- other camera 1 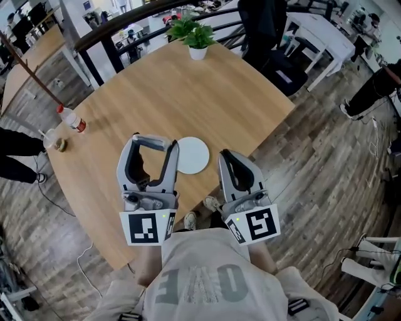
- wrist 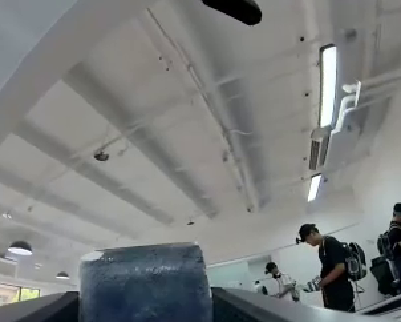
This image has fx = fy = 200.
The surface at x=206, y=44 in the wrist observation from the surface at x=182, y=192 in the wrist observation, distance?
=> approx. 10.6 ft
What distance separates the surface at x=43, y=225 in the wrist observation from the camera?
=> approx. 14.3 ft
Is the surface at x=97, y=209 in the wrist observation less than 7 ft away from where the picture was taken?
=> no
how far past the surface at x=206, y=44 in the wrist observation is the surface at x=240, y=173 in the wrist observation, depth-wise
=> approx. 6.7 ft
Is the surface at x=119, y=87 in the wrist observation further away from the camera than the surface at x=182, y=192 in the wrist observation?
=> no
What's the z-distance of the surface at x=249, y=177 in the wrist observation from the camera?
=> approx. 14.9 ft
